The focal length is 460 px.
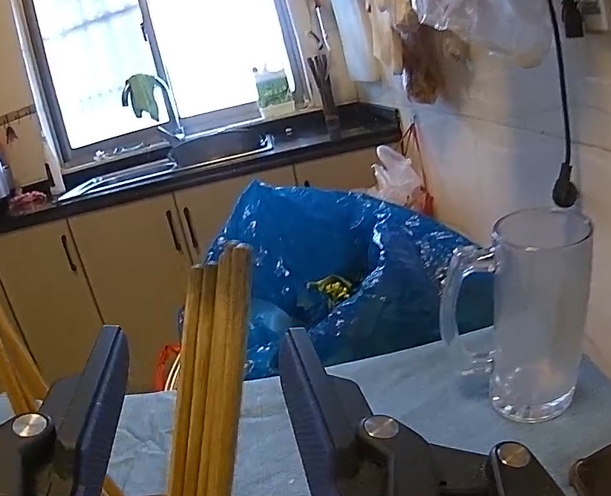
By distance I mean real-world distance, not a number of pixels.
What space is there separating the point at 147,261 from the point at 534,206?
1125 millimetres

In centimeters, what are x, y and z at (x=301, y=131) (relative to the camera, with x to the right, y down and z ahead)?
(-0.6, -41.9, 162.7)

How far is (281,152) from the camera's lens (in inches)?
51.26

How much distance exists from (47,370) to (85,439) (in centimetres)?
175.6

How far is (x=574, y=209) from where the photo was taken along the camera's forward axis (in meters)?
0.523

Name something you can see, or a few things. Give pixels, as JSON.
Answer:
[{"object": "clear glass handled mug", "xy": [534, 315]}]

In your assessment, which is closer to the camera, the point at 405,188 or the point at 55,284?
the point at 405,188

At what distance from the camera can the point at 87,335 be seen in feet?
4.747

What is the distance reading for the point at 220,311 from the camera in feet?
0.578

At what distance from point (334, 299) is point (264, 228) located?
0.565ft

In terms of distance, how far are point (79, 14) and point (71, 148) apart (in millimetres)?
639

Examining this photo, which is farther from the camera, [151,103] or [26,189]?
[26,189]

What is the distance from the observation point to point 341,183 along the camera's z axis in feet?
4.399

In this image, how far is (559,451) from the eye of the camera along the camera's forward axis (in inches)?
11.01

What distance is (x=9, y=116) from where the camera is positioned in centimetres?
164.8

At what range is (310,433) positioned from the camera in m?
0.093

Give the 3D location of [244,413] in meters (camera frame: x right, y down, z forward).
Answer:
(-0.050, 0.152, 0.395)
